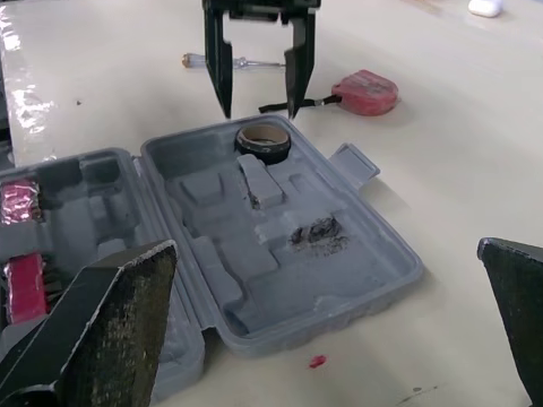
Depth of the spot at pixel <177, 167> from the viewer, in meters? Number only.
0.333
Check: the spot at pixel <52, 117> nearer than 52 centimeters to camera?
Yes.
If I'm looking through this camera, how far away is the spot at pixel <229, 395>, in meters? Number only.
0.210
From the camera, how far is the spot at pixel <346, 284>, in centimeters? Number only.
25.1
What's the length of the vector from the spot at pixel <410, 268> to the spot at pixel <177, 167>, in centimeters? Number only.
18.1
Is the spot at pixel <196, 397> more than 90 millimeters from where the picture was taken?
Yes.
